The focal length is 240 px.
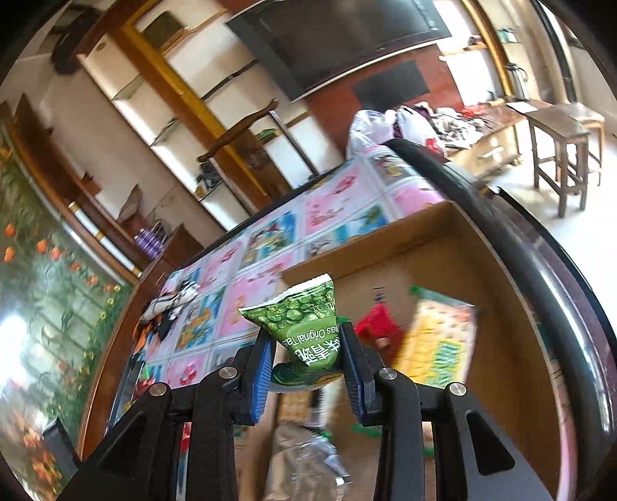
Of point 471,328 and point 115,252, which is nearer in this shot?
point 471,328

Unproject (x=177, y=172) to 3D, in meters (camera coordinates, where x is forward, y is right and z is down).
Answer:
(1.277, -0.813, -0.604)

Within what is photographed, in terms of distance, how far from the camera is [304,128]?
1.326 meters

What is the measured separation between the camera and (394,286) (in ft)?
0.699

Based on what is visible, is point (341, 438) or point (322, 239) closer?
point (341, 438)

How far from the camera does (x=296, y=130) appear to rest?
1329 mm

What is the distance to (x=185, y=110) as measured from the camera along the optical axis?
1.089 meters

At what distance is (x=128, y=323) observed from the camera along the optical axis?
109.9 centimetres

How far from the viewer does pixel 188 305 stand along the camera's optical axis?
0.487 metres

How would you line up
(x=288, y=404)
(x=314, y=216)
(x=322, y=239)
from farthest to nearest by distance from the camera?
1. (x=314, y=216)
2. (x=322, y=239)
3. (x=288, y=404)

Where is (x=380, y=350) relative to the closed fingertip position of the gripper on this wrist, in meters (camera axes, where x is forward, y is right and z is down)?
(0.033, 0.055, 0.026)

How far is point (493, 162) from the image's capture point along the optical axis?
1.035 metres

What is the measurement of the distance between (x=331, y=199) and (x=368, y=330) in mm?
291

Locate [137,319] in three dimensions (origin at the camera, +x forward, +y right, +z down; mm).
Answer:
(1174, -1032, 328)

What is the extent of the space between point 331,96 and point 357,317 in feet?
4.744

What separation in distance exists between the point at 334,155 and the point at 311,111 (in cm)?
33.8

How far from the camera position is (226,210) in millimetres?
1549

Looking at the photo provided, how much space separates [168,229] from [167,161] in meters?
0.648

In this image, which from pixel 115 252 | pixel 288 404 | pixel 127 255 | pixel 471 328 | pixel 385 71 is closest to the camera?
pixel 471 328

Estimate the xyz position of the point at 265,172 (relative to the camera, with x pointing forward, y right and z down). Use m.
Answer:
(1.012, -0.177, -0.428)

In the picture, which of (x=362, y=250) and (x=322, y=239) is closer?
(x=362, y=250)

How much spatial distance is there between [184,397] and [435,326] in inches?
5.69

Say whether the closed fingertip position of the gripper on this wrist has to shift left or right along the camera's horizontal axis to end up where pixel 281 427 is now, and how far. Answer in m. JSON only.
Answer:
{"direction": "left", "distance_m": 0.019}

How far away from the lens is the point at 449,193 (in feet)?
0.820

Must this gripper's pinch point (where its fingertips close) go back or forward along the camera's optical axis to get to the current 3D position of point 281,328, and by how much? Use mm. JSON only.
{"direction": "back", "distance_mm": 32}

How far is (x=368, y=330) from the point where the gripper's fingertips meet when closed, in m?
0.069

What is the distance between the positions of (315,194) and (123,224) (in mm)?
1612
